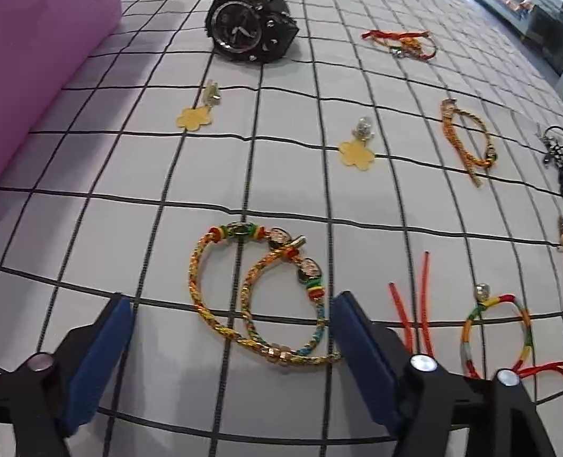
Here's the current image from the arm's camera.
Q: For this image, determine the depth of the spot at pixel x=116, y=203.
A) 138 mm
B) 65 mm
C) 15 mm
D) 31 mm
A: A) 138 mm
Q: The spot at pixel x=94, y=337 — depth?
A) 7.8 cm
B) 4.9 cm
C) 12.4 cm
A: A) 7.8 cm
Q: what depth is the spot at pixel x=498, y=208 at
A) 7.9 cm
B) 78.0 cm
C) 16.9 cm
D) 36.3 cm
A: C) 16.9 cm
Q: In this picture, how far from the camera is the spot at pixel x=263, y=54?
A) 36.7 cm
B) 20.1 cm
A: B) 20.1 cm
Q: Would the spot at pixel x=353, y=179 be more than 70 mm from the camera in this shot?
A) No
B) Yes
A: B) Yes
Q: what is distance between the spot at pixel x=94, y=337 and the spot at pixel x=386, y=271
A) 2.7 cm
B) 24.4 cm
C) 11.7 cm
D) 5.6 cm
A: C) 11.7 cm
